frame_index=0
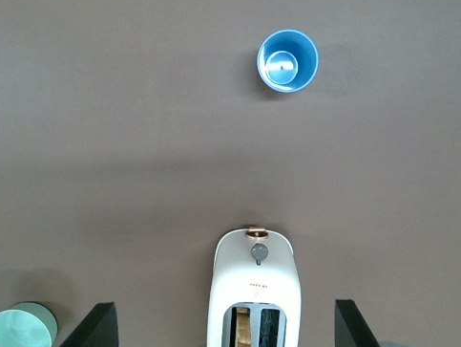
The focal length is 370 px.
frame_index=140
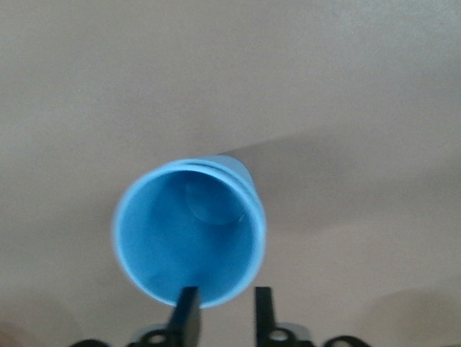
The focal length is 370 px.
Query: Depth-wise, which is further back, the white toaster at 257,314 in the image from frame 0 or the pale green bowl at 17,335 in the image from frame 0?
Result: It would be the pale green bowl.
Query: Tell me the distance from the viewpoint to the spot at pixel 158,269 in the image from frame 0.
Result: Roughly 68.2 centimetres from the viewpoint.
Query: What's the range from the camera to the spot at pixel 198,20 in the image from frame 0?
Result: 59.3 centimetres, roughly.
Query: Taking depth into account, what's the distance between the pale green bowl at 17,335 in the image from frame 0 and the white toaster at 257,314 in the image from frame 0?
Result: Around 47.2 centimetres, point to point.
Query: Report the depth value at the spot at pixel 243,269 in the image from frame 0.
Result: About 51.0 centimetres.
